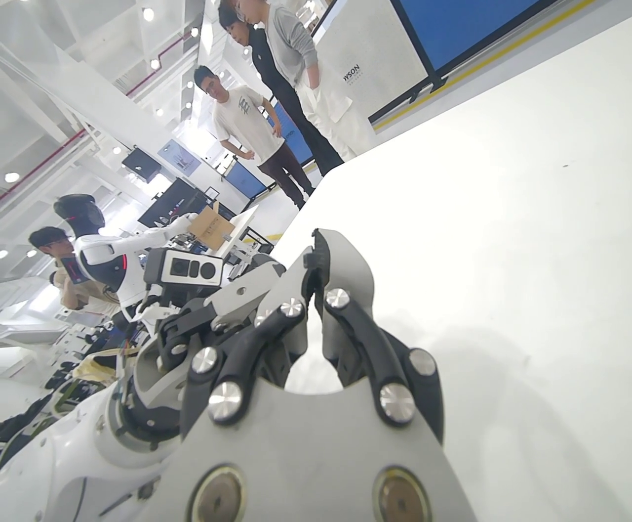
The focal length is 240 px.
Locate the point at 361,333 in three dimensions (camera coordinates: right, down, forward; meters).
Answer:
(0.014, 0.029, 0.076)

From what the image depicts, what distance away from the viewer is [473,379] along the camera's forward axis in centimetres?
15.6

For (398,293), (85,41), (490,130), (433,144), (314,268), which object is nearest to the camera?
(314,268)

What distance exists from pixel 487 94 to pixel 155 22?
222.29 inches

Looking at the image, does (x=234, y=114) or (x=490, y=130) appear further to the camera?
(x=234, y=114)

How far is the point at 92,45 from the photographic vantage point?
329.9 cm

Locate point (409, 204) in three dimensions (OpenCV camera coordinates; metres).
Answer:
(0.130, -0.064, 0.327)

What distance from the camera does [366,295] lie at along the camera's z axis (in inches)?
3.91

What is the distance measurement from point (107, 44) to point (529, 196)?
19.048ft

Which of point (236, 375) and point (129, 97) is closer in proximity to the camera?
point (236, 375)

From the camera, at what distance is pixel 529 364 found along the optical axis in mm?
141

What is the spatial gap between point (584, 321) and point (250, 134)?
2.075 m

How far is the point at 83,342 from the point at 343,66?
5.000 metres

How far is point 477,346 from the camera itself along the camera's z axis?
0.545ft

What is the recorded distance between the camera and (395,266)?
10.75 inches

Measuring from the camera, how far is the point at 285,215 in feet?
9.549

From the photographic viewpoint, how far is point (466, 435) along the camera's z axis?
0.462ft

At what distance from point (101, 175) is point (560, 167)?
5914mm

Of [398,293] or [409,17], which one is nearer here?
[398,293]

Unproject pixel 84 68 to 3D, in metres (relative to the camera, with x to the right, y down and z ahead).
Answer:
(-3.683, -2.788, 3.361)

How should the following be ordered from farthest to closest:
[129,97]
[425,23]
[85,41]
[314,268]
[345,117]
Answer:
[129,97]
[85,41]
[425,23]
[345,117]
[314,268]

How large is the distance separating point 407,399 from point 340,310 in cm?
3.2

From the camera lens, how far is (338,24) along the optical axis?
6.398 feet
